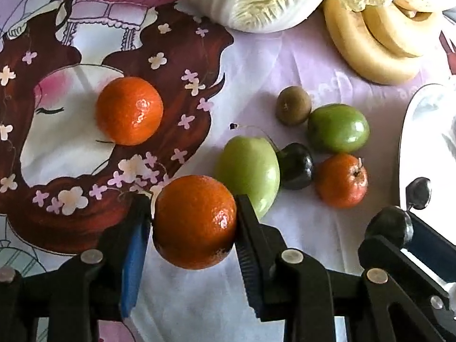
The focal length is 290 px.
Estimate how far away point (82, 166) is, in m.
0.17
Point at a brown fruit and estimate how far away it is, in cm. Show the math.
Pixel: (293, 105)
Opposite edges: (293, 86), (293, 127)
Apparent size = 127 - 86 = 41 px
Real size ≈ 2.9 cm
Distance = focal length × real size / apparent size = 290 × 2.9 / 41 = 20.5 cm
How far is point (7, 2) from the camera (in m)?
0.19
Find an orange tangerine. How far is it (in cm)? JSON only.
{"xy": [194, 221], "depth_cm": 9.8}
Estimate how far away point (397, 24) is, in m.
0.19
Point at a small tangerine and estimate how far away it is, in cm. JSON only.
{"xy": [341, 180], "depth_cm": 16.6}
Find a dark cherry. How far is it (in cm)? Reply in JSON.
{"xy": [298, 166], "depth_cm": 17.2}
